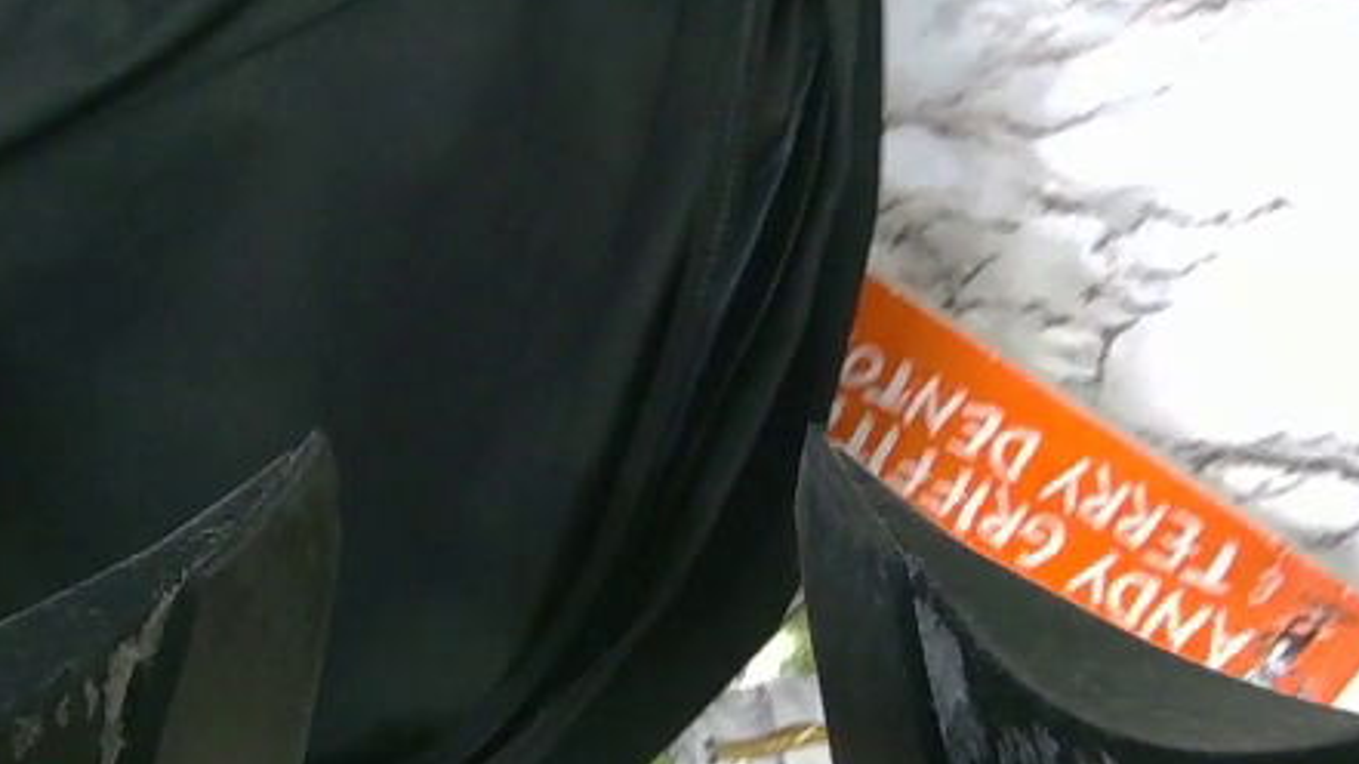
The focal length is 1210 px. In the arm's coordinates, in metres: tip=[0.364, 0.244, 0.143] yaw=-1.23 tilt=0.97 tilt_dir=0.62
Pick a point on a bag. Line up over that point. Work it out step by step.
Bag: pixel (288, 1)
Where the gripper would land: (734, 441)
Error right in the picture: about -0.107 m
Error up in the picture: about 0.099 m
Picture right, in the arm's axes = (cos(yaw), sin(yaw)) = (cos(-1.23), sin(-1.23)) = (0.334, -0.942)
Picture up, in the arm's axes = (-sin(yaw), cos(yaw)) = (0.942, 0.334)
Move = error right * picture right + error up * picture up = -0.107 * (0.334, -0.942) + 0.099 * (0.942, 0.334) = (0.058, 0.134) m
Target = tip + move = (0.364, 0.244) + (0.058, 0.134) = (0.422, 0.378) m
Length of the move = sqrt(0.058^2 + 0.134^2) = 0.146 m
Lined up before moving (within 0.02 m)? 0.146 >= 0.02, so no
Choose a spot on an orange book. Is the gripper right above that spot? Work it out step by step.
Orange book: pixel (1055, 494)
Where the gripper would land: (734, 441)
Error right in the picture: about 0.052 m
Error up in the picture: about -0.011 m
Picture right, in the arm's axes = (cos(yaw), sin(yaw)) = (cos(-1.23), sin(-1.23)) = (0.334, -0.942)
Picture up, in the arm's axes = (-sin(yaw), cos(yaw)) = (0.942, 0.334)
Move = error right * picture right + error up * picture up = 0.052 * (0.334, -0.942) + (-0.011) * (0.942, 0.334) = (0.007, -0.053) m
Target = tip + move = (0.364, 0.244) + (0.007, -0.053) = (0.371, 0.191) m
Length of the move = sqrt(0.007^2 + (-0.053)^2) = 0.053 m
Lined up (within 0.02 m)? 0.053 >= 0.02, so no
